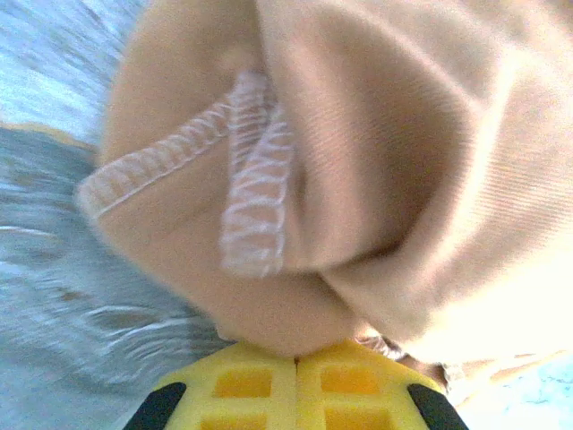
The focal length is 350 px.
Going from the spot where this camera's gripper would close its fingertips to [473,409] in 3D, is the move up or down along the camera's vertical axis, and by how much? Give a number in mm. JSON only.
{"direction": "down", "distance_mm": 67}

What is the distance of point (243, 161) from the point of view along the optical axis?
0.077 metres

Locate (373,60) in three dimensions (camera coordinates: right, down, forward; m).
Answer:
(0.016, -0.031, 0.070)

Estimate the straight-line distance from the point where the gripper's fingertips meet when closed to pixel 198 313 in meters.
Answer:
0.028

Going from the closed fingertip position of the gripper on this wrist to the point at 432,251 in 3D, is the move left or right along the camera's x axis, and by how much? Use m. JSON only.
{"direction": "right", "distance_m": 0.026}

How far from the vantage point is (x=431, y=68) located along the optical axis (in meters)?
0.069

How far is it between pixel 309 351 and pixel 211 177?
4.3 cm

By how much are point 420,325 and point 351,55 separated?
56 mm

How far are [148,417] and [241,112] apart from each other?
6.0 cm

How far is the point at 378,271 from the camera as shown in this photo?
0.072 meters

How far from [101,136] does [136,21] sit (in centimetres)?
2.8

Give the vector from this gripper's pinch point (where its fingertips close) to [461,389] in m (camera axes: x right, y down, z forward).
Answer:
(0.055, 0.022, 0.021)

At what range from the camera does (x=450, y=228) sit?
0.219ft

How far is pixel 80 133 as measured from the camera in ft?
0.247

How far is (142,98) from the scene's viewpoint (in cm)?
7.7

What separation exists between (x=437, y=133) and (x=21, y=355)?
0.316 feet

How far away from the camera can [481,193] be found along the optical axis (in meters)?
0.067

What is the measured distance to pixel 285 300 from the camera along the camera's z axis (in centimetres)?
7.8

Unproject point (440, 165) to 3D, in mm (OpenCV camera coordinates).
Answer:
(29, -10, 68)

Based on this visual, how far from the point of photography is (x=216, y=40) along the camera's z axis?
0.258 feet

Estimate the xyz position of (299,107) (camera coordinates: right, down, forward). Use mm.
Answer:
(2, -22, 70)

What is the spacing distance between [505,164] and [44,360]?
10.4 centimetres
